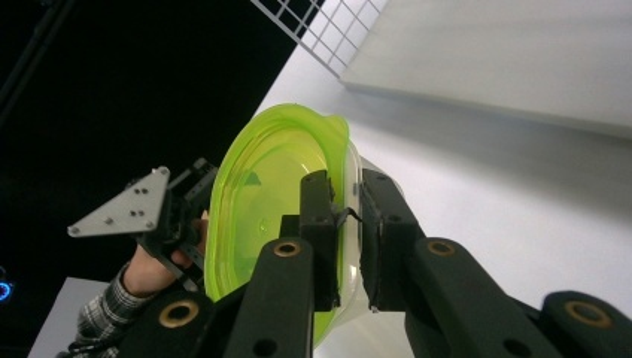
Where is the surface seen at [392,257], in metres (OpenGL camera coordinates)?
(0.019, -0.019, -0.079)

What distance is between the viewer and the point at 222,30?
110.4 cm

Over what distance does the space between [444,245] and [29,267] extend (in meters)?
1.462

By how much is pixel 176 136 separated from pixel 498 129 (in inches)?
44.51

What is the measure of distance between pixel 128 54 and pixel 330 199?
1149 millimetres

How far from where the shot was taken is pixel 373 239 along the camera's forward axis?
3.27 inches

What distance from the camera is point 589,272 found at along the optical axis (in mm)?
164

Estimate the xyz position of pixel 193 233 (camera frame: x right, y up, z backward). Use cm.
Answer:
(-12.9, -5.8, -34.2)

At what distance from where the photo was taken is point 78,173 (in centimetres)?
105.5

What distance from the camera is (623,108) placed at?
0.168 metres

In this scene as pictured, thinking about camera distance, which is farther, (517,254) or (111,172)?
(111,172)

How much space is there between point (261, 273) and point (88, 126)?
1.203 meters

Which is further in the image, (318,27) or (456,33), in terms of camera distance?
(318,27)

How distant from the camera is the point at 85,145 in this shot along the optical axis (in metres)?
1.037

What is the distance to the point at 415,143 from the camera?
0.915ft

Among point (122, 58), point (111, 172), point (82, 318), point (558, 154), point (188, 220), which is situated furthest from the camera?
point (111, 172)

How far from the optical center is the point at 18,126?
0.931 meters
